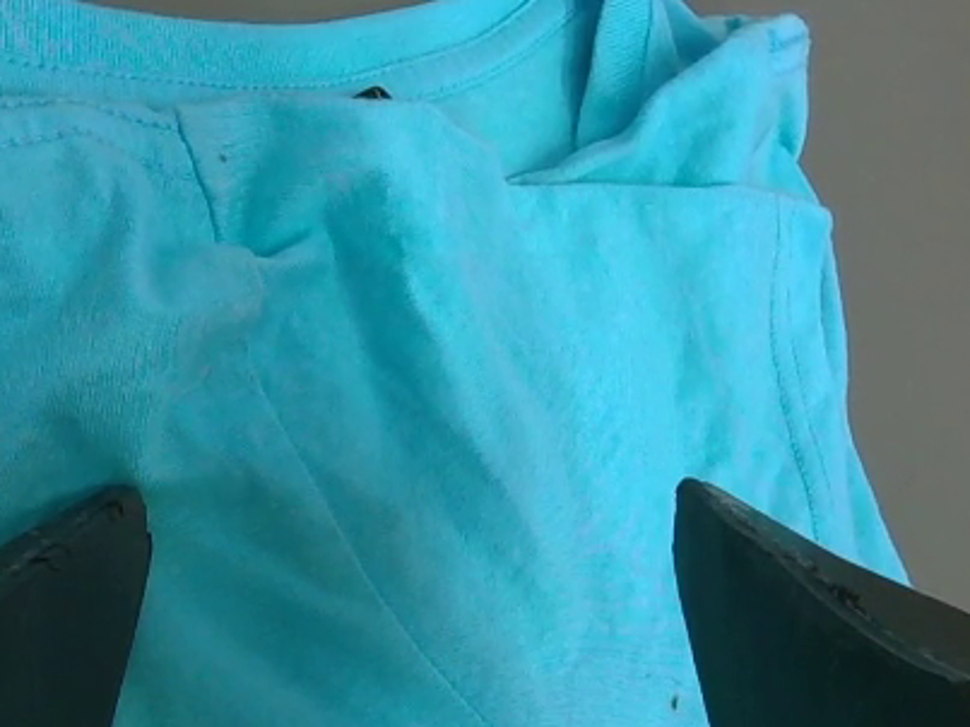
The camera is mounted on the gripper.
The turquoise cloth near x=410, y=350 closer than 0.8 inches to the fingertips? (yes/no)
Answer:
No.
